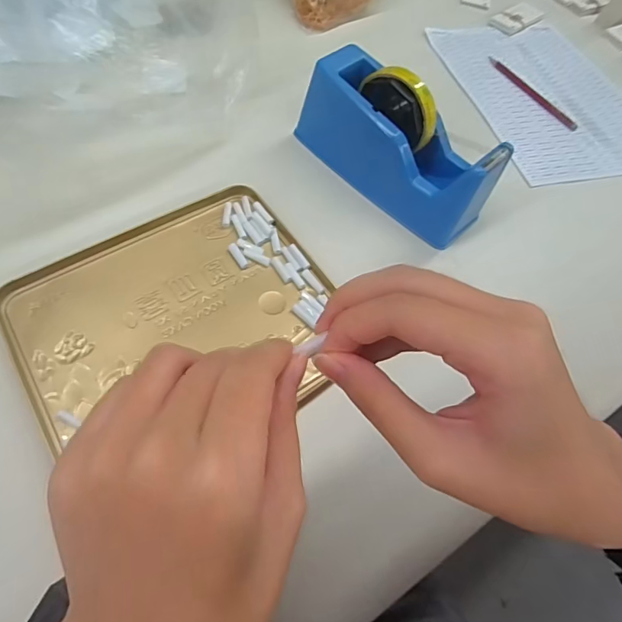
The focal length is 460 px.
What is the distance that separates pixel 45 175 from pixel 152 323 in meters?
0.216

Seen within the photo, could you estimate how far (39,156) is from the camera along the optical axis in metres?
0.431

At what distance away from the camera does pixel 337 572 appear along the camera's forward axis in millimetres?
317

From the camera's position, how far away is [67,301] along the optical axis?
14.32 inches

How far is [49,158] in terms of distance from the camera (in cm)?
43.6

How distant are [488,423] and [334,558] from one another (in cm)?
20.3

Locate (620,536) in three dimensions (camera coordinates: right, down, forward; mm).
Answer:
(109, 79, 191)

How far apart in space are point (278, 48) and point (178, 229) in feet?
1.130

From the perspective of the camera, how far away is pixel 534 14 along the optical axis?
26.87 inches

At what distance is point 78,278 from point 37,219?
0.118 meters

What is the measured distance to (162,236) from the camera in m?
0.407

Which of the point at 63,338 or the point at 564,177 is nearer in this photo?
the point at 63,338

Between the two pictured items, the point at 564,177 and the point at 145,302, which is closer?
the point at 145,302

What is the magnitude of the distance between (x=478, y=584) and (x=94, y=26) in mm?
1368

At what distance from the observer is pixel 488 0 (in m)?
0.702

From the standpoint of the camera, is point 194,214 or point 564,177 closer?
point 194,214

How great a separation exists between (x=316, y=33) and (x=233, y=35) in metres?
0.189

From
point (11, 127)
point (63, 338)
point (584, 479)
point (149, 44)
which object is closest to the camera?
point (584, 479)

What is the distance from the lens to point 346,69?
42.5 cm

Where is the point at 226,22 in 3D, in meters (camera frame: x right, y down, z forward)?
(-0.091, -0.308, 0.450)

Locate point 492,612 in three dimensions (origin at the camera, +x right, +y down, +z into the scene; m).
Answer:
(0.401, 0.678, 1.197)

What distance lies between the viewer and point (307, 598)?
306 mm

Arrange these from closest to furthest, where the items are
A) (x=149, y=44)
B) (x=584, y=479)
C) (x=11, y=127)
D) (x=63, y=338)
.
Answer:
(x=584, y=479) < (x=63, y=338) < (x=11, y=127) < (x=149, y=44)
